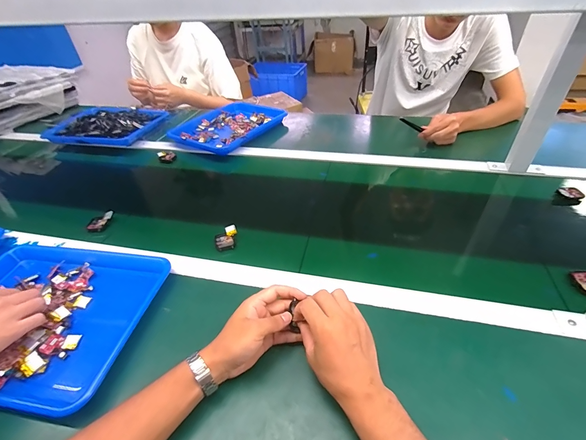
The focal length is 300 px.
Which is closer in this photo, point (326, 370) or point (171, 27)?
point (326, 370)

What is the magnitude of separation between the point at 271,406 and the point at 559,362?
362mm

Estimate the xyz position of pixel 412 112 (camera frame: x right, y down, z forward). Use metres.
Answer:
(0.413, -0.366, 1.033)

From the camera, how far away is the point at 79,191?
4.253 feet

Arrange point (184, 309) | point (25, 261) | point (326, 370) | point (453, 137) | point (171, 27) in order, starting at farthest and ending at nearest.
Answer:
point (171, 27), point (453, 137), point (25, 261), point (184, 309), point (326, 370)

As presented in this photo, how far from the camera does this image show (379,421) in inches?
10.99

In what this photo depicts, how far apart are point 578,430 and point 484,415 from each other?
9.1 centimetres

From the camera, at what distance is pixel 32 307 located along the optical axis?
419 millimetres

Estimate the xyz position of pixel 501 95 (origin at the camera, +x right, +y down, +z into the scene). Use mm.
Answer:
(610, -363, 872)

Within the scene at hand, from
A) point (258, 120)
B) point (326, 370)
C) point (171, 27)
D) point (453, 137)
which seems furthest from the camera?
point (171, 27)

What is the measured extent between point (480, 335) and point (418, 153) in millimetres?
553

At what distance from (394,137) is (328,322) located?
0.903 metres

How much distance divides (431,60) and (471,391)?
90.1 cm

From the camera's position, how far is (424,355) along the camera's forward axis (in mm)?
391

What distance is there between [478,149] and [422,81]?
0.275 meters

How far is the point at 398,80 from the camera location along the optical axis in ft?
3.172

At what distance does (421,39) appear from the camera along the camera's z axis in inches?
34.72

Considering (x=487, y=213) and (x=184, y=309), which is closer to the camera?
(x=184, y=309)

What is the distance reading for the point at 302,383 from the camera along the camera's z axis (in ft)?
1.227

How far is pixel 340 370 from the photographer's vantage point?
0.310m

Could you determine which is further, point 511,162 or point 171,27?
point 171,27

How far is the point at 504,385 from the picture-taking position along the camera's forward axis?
347 millimetres

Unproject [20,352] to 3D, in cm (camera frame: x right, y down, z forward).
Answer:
(-36.9, 18.0, 41.2)
